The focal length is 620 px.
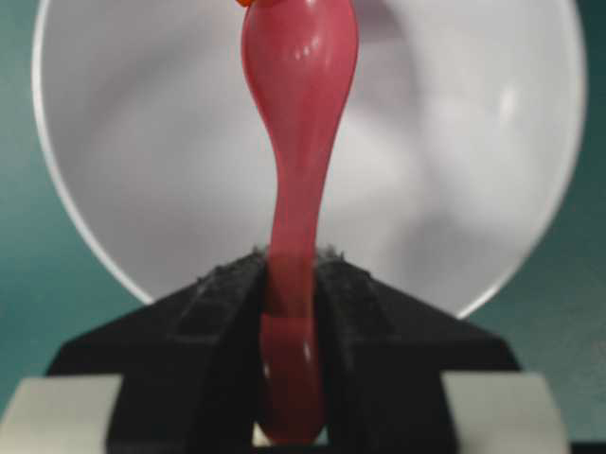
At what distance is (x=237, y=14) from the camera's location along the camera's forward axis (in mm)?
205

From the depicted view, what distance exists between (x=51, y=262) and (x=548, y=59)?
22.6 cm

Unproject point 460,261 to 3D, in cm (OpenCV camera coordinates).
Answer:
(4.5, 0.7, 17.2)

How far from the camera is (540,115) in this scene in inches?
6.09

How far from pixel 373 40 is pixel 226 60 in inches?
1.98

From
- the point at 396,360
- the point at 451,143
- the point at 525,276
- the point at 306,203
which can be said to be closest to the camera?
the point at 396,360

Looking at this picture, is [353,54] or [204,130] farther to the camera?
[204,130]

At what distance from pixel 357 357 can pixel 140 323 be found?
3.6 centimetres

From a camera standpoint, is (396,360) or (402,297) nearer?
(396,360)

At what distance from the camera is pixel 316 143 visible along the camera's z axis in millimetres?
162

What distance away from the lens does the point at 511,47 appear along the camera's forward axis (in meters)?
0.160

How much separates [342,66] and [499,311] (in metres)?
0.121

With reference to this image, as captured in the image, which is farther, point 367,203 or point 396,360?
point 367,203

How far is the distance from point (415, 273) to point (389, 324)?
0.094 meters

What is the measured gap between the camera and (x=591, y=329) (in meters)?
0.227

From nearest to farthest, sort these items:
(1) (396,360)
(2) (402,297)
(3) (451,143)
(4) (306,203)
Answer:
(1) (396,360) < (2) (402,297) < (4) (306,203) < (3) (451,143)

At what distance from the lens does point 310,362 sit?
0.142 m

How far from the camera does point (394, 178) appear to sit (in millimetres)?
205

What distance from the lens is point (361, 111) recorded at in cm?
20.7

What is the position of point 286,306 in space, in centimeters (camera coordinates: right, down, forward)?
(-0.3, 1.7, 14.8)

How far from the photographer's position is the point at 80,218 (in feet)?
0.601

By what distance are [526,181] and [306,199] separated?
57 mm

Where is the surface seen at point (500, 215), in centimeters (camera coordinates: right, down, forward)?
(5.4, -0.6, 16.5)
